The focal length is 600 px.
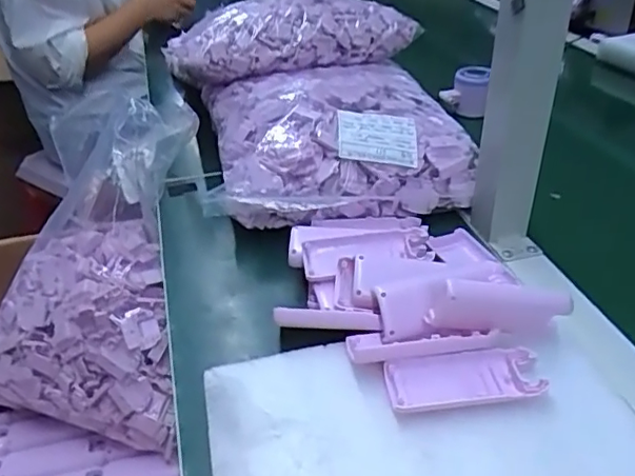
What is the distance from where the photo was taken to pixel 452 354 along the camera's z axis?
16.65 inches

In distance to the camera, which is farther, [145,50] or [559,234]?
[145,50]

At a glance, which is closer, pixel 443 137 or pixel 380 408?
pixel 380 408

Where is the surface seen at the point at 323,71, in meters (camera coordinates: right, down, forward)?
(0.007, -0.191, 0.687)

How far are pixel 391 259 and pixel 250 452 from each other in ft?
0.60

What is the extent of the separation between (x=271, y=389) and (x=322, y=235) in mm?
155

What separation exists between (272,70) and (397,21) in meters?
0.16

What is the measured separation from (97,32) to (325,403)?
1.16 m

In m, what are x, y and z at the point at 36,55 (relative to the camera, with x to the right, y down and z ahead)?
(-0.478, -0.311, 1.021)

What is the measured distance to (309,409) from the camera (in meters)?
0.41

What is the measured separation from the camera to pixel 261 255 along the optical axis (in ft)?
1.84

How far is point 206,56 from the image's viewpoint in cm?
67.6

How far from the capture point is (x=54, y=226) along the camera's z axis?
2.239ft

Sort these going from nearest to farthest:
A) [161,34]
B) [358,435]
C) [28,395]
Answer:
[358,435]
[28,395]
[161,34]

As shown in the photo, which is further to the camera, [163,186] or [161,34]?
[161,34]

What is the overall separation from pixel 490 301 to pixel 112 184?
48.1cm

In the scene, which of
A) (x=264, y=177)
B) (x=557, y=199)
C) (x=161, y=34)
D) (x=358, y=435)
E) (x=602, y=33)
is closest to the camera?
(x=358, y=435)

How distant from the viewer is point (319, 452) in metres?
0.38

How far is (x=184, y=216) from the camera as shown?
2.070 ft

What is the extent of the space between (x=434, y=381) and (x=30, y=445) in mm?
457

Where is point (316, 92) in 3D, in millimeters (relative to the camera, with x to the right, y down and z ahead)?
(-1, -148, 608)

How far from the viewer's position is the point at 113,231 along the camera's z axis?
740 mm

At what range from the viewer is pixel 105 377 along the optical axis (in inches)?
22.65
